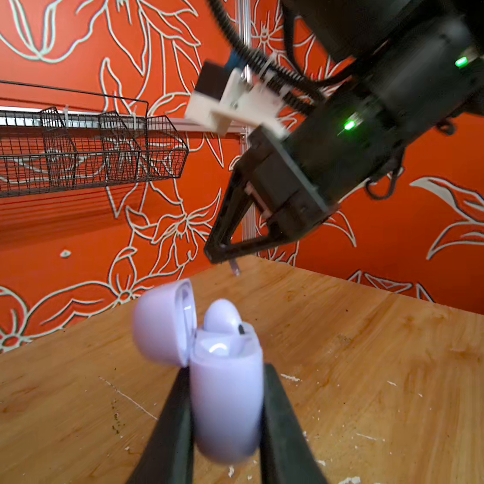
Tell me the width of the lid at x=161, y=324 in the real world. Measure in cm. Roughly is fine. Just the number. 2
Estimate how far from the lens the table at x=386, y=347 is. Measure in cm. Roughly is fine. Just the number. 48
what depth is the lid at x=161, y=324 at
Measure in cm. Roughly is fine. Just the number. 8
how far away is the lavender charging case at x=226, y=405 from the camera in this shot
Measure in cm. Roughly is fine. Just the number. 7
